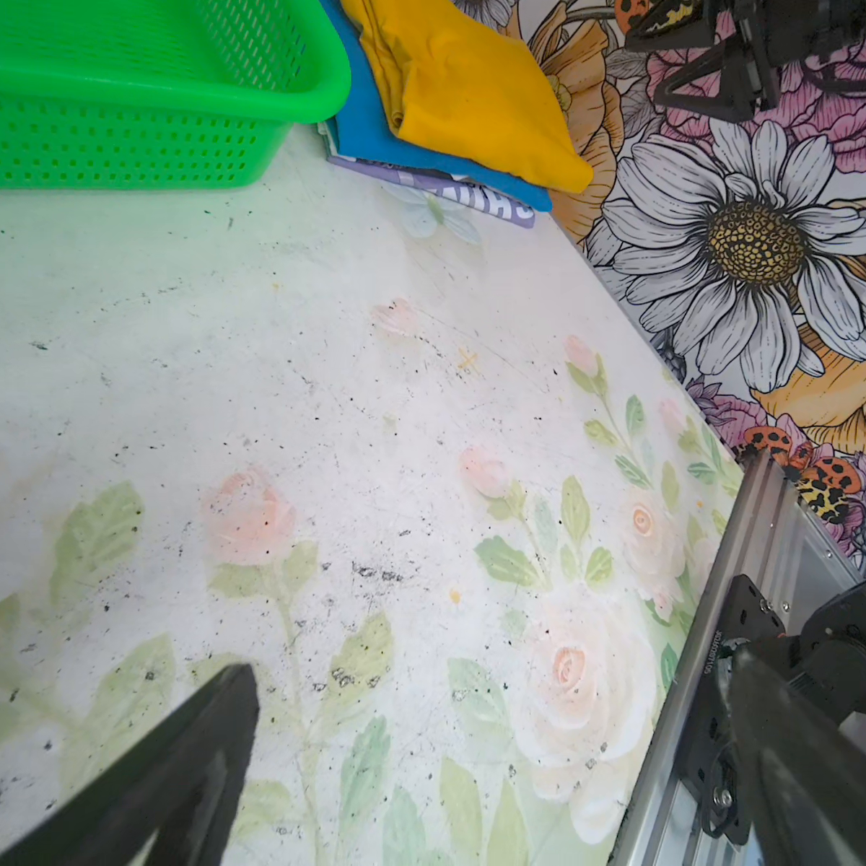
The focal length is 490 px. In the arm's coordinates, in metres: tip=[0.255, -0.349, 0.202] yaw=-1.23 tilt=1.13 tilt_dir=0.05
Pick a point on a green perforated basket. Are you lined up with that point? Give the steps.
Green perforated basket: pixel (45, 136)
Where the gripper would land, going straight down: (276, 737)
Error right in the image ≈ -0.169 m
Error up in the image ≈ 0.223 m
Image right, in the arm's axes = (cos(yaw), sin(yaw)) = (cos(-1.23), sin(-1.23)) = (0.334, -0.942)
Image up, in the arm's axes = (-sin(yaw), cos(yaw)) = (0.942, 0.334)
Move = error right · image right + error up · image up = -0.169 · (0.334, -0.942) + 0.223 · (0.942, 0.334) = (0.154, 0.234) m
Target = tip + move = (0.255, -0.349) + (0.154, 0.234) = (0.409, -0.115) m
Distance to move = √(0.154² + 0.234²) = 0.280 m
Lined up (within 0.02 m)? 0.280 ≥ 0.02, so no
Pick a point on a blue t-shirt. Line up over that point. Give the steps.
Blue t-shirt: pixel (367, 127)
Where the gripper would land, going straight down: (276, 737)
Error right in the image ≈ -0.031 m, ignoring height (the point only appears right of the landing spot because of the viewpoint)
Error up in the image ≈ 0.383 m
Image right, in the arm's axes = (cos(yaw), sin(yaw)) = (cos(-1.23), sin(-1.23)) = (0.334, -0.942)
Image up, in the arm's axes = (-sin(yaw), cos(yaw)) = (0.942, 0.334)
Move = error right · image right + error up · image up = -0.031 · (0.334, -0.942) + 0.383 · (0.942, 0.334) = (0.350, 0.157) m
Target = tip + move = (0.255, -0.349) + (0.350, 0.157) = (0.605, -0.192) m
Distance to move = √(0.350² + 0.157²) = 0.384 m
Already lined up (within 0.02 m)? 0.384 ≥ 0.02, so no
